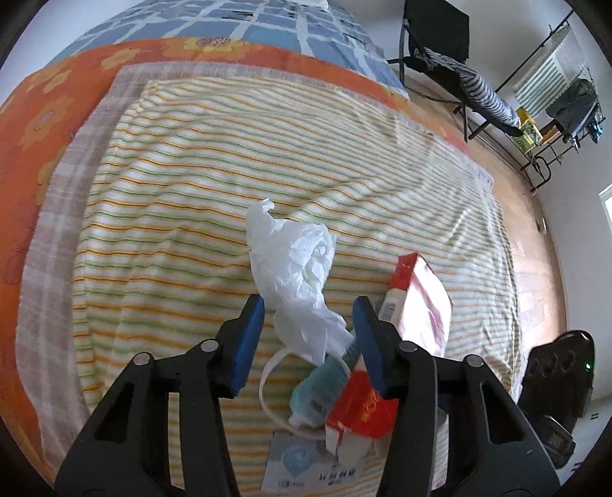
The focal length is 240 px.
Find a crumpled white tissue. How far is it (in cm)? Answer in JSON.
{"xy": [298, 283], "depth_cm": 12.5}
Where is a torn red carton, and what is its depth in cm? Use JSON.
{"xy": [359, 412], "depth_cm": 10.0}
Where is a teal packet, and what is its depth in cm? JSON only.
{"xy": [317, 386], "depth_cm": 12.5}
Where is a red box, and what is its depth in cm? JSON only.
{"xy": [416, 298], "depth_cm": 14.6}
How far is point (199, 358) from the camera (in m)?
0.066
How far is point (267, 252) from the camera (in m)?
0.127
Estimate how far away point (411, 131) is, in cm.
28.8
